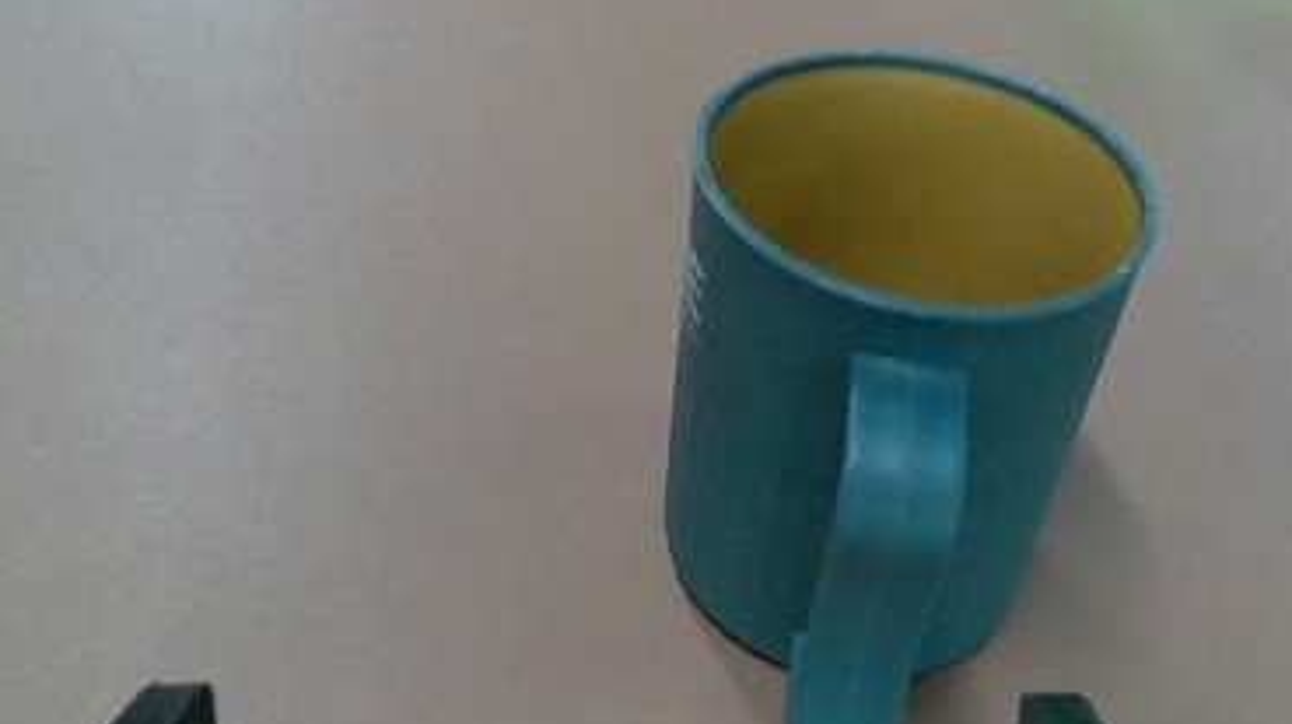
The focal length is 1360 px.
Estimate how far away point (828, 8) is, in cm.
48.5
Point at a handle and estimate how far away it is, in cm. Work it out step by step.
Location: (894, 522)
Opposite edges: (823, 551), (943, 577)
Span in the image = √((943 - 823)² + (577 - 551)²) = 123 px
Actual span ≈ 1.8 cm
Depth = focal length · actual span / span in the image = 1360 · 1.8 / 123 = 19.9 cm
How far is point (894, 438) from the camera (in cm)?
19.8
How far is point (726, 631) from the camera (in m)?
0.26
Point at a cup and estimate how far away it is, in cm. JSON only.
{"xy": [919, 232], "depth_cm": 27.1}
